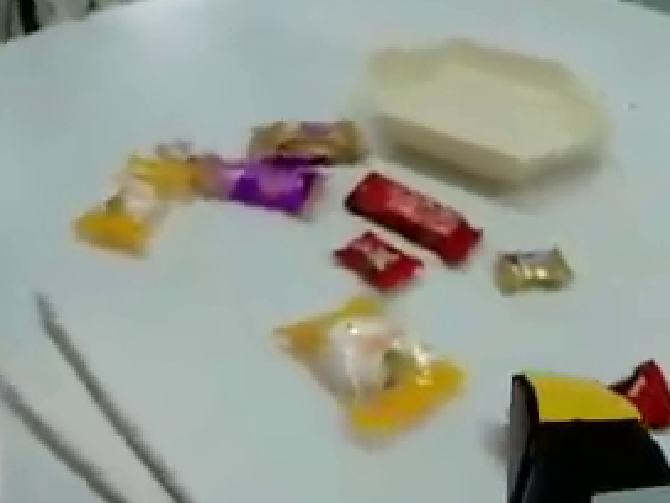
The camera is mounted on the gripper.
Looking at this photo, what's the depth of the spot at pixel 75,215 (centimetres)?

Approximately 30.7 cm.

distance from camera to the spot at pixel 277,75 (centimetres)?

Approximately 48.6 cm.

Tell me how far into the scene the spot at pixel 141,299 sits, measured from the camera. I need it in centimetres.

Approximately 26.0 cm.

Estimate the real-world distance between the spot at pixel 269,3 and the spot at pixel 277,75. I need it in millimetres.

Approximately 276 mm.

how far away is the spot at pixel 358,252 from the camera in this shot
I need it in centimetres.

Approximately 28.2 cm.

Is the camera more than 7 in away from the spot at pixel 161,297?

Yep.

